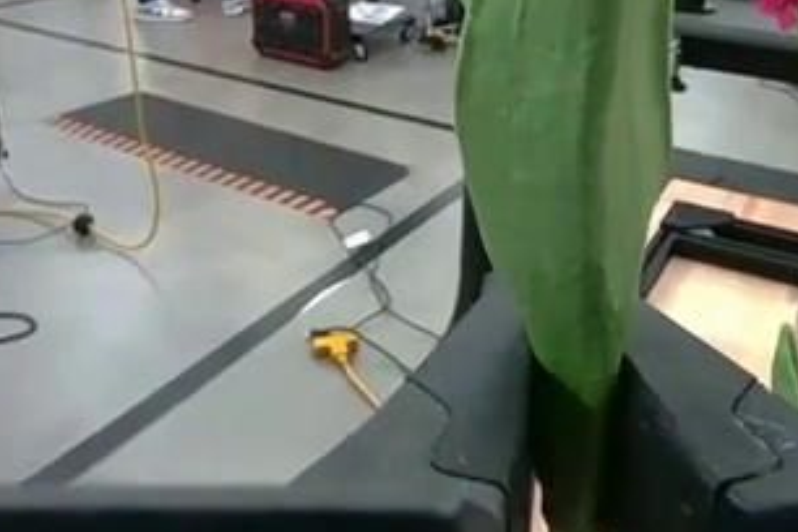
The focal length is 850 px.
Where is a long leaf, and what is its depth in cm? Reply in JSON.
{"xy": [561, 89], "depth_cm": 7.8}
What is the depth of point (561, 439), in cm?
8.5
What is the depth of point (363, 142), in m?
3.230
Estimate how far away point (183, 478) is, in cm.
162.3
